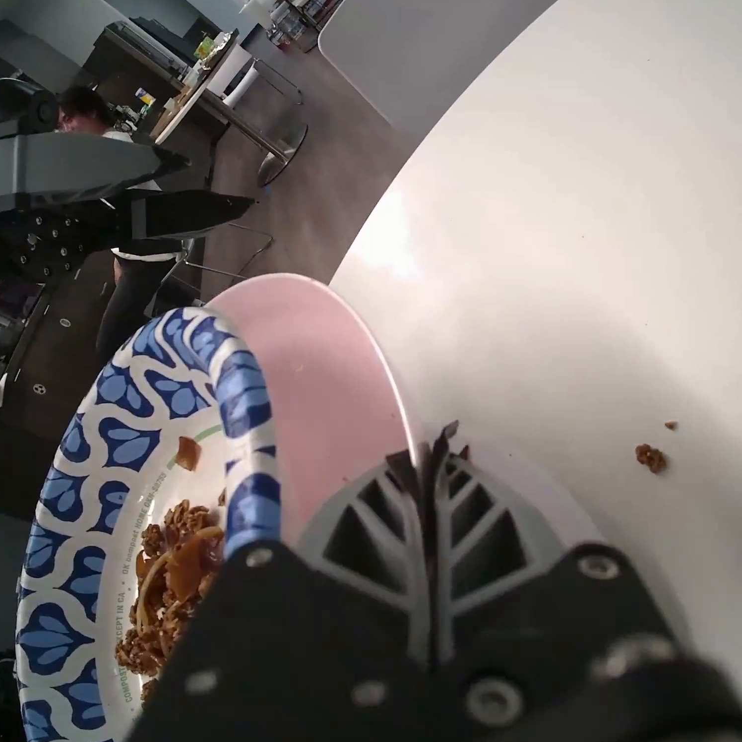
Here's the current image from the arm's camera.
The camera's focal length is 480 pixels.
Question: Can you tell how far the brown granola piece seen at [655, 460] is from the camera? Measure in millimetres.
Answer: 177

